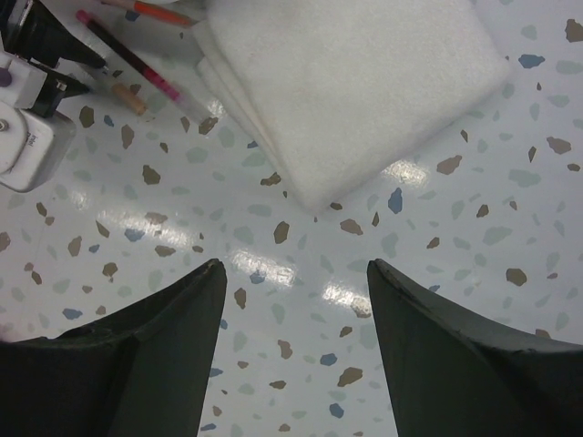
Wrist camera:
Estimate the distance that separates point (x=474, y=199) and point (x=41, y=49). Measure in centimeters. 32.1 cm
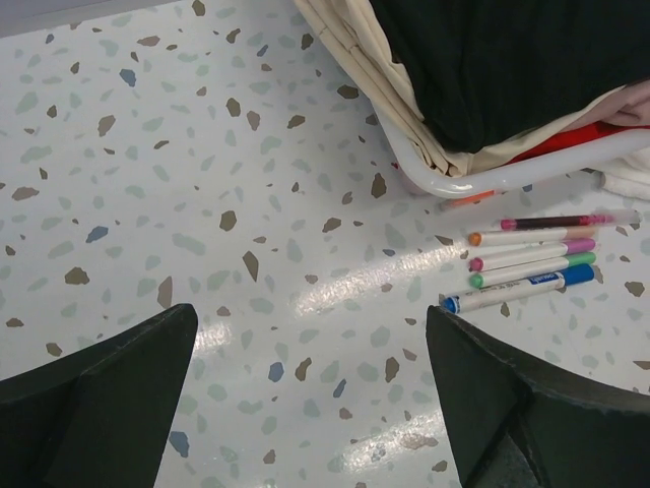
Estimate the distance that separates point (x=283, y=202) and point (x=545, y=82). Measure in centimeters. 22.2 cm
